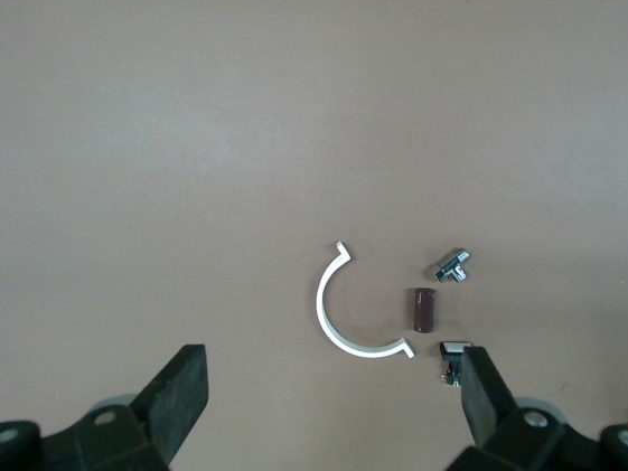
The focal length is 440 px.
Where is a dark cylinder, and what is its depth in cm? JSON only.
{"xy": [423, 294], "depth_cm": 63.2}
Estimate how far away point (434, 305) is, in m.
0.656
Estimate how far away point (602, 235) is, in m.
0.655
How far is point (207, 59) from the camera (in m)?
0.631
